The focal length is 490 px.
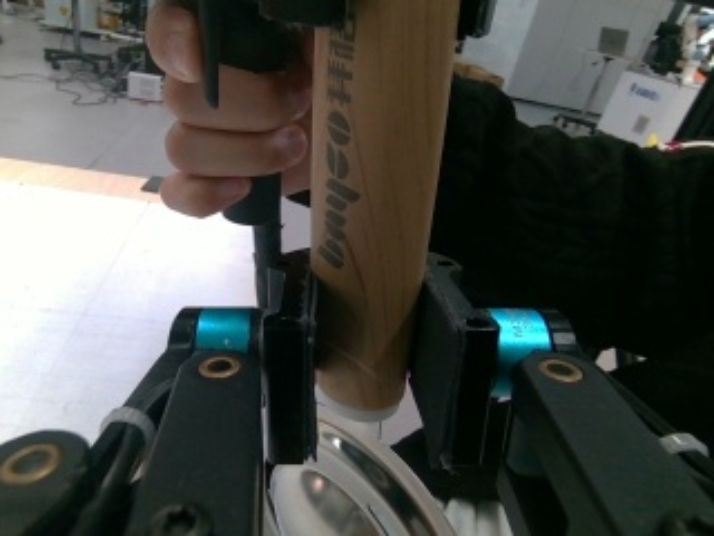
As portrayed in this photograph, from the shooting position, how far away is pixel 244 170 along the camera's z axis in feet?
0.608

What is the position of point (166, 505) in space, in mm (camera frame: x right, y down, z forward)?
(-19, 24, 46)

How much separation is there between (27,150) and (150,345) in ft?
7.289

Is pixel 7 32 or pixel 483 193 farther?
pixel 7 32

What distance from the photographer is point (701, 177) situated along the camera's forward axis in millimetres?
316

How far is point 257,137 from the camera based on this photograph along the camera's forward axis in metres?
0.182

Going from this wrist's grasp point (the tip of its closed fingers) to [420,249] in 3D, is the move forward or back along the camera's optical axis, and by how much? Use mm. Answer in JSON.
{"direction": "back", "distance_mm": 24}

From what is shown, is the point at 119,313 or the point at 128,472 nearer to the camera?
the point at 128,472

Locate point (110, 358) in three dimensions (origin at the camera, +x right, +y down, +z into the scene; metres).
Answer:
(-0.158, 0.058, 0.296)

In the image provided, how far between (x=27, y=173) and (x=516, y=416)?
0.596 meters

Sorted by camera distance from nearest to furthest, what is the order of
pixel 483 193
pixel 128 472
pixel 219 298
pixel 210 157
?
pixel 128 472 < pixel 210 157 < pixel 483 193 < pixel 219 298

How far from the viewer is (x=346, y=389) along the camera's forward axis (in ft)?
0.323

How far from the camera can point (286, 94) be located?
17.3 centimetres

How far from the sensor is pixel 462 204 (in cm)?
30.1

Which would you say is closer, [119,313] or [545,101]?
[119,313]

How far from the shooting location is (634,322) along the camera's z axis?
32.7cm

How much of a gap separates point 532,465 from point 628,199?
0.290 m

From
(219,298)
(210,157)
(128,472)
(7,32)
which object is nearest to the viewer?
(128,472)

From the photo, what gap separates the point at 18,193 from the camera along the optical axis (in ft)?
1.456

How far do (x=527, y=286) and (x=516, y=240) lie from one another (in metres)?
0.032

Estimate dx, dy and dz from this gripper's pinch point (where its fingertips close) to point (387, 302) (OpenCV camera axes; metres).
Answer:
(0.006, -0.001, -0.023)

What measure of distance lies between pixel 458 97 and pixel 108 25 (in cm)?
493.7

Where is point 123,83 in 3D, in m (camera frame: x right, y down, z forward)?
(-1.585, -1.253, 3.146)

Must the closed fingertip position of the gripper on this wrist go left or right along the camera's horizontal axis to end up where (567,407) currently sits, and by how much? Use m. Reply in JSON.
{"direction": "right", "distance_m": 0.028}

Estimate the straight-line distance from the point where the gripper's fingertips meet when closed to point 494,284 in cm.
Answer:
22.6

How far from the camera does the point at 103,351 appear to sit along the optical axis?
299mm
